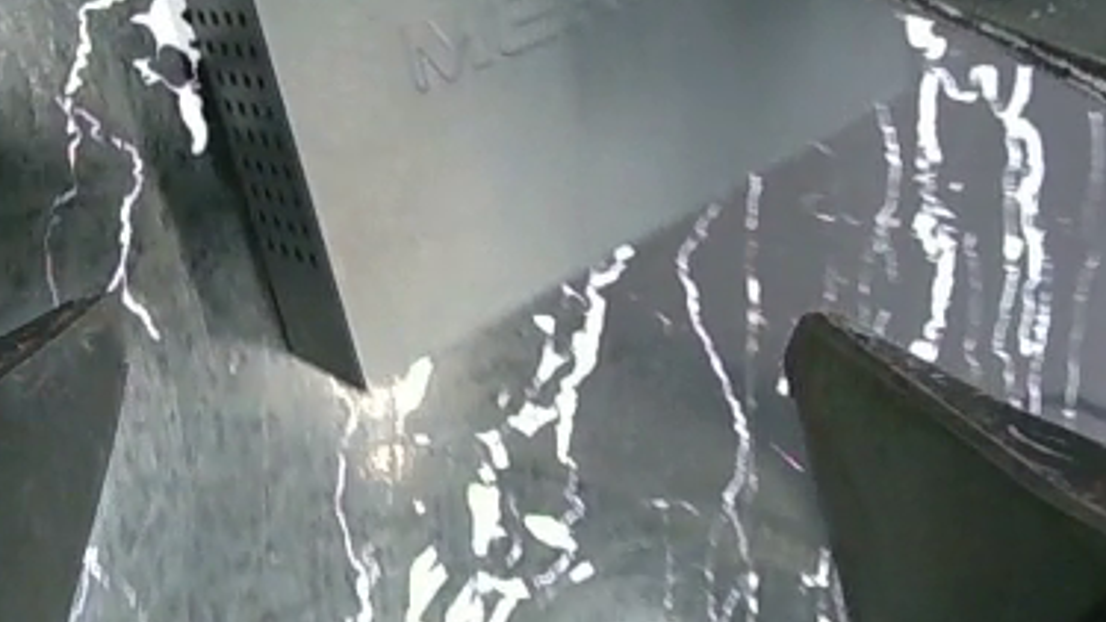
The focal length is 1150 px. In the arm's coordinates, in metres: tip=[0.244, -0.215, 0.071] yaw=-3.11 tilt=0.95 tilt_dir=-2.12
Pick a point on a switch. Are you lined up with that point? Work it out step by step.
Switch: pixel (564, 39)
Going straight down, the gripper lands at: (279, 282)
Error right in the image ≈ 0.049 m
Error up in the image ≈ 0.040 m
Image right, in the arm's axes = (cos(yaw), sin(yaw)) = (cos(-3.11), sin(-3.11)) = (-1.000, -0.032)
Image up, in the arm's axes = (-sin(yaw), cos(yaw)) = (0.032, -1.000)
Move = error right × image right + error up × image up = 0.049 × (-1.000, -0.032) + 0.040 × (0.032, -1.000) = (-0.048, -0.042) m
Target = tip + move = (0.244, -0.215) + (-0.048, -0.042) = (0.196, -0.257) m
Distance to move = √((-0.048)² + (-0.042)²) = 0.064 m
Lined up (within 0.02 m)? 0.064 ≥ 0.02, so no
